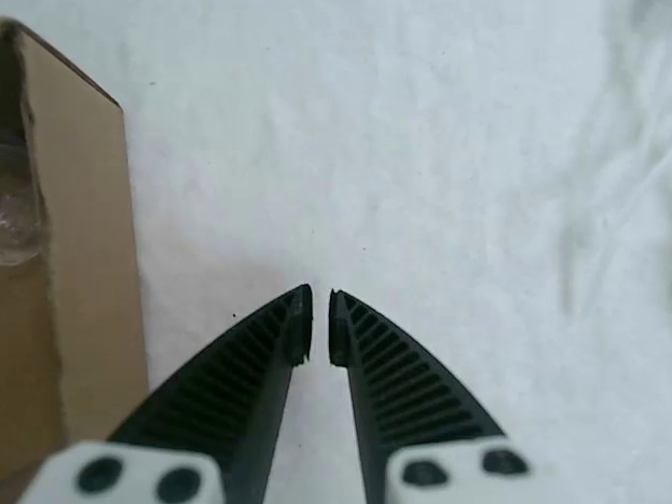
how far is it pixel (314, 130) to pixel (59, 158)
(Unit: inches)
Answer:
3.1 inches
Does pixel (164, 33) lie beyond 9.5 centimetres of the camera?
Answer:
yes
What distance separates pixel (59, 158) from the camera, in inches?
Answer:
4.5 inches
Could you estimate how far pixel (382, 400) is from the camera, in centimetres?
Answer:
9.5 centimetres
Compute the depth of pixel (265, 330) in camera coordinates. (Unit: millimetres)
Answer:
118 millimetres
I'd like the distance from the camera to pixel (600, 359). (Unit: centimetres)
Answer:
15.6 centimetres
